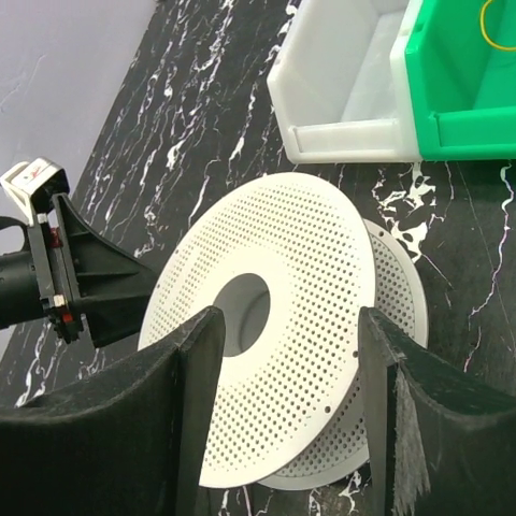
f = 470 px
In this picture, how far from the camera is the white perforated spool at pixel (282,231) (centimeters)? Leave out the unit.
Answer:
29.4
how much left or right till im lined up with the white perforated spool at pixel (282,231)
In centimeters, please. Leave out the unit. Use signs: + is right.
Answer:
-1.0
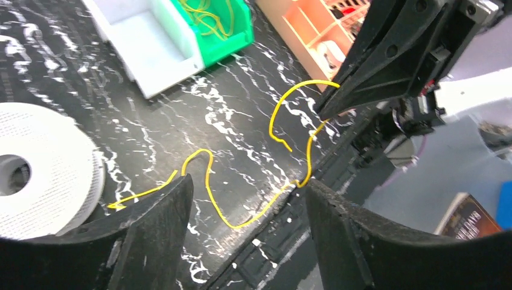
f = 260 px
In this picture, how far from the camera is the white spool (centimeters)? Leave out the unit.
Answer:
34.6
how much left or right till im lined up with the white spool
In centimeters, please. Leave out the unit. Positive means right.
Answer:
-27.6
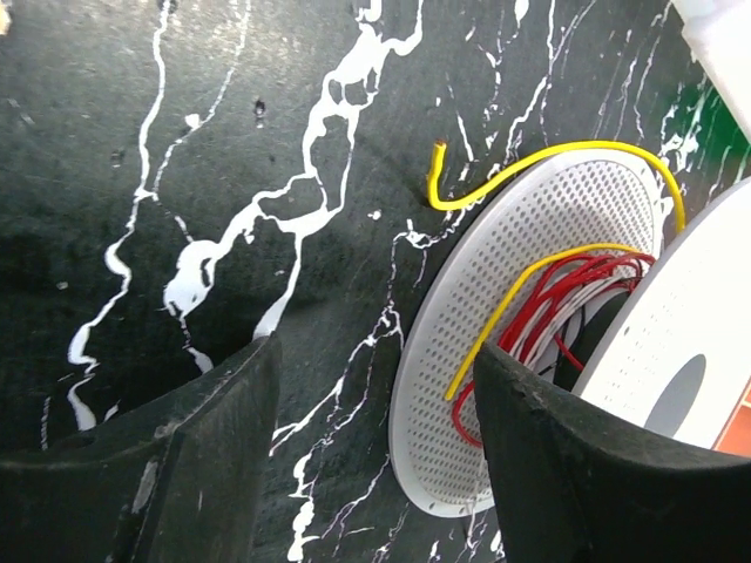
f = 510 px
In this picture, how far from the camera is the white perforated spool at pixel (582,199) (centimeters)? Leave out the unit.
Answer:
22.4
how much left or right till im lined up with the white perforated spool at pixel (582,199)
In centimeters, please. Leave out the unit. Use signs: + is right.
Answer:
+9.1
